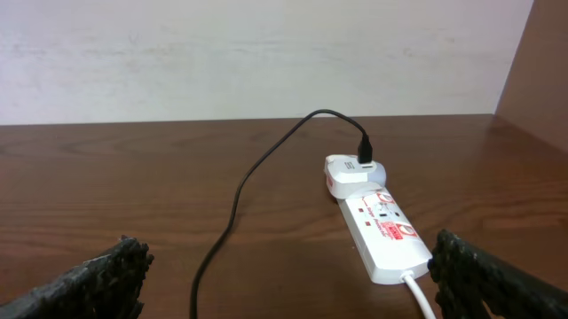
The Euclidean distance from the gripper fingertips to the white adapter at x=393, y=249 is 22.2 cm.
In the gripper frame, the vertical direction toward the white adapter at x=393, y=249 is down.
